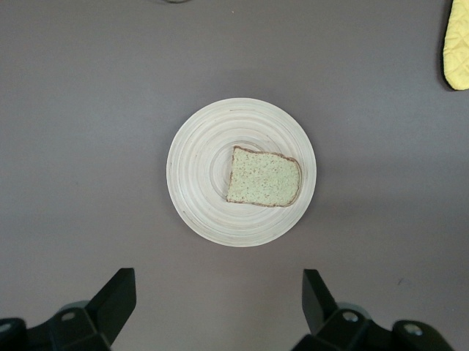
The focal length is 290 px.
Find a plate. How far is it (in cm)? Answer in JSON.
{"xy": [254, 124], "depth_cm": 56.8}
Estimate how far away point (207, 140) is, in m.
0.576
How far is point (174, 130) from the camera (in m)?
0.600
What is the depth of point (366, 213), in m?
0.612
